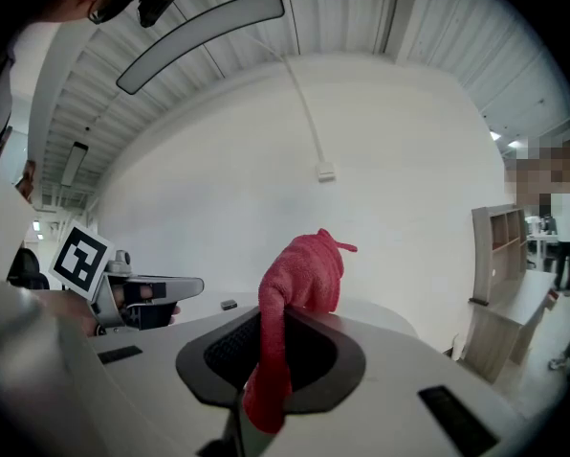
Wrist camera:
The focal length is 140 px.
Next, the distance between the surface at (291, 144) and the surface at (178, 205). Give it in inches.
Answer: 33.8 inches.
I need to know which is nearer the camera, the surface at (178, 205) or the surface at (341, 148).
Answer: The surface at (341, 148).
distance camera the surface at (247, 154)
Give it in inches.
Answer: 31.4 inches.
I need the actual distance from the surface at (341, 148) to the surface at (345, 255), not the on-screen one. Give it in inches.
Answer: 21.8 inches.
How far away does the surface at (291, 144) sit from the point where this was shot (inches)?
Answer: 29.5 inches.
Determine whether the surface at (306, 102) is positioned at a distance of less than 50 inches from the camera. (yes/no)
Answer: Yes.
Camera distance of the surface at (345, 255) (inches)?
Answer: 26.0 inches.
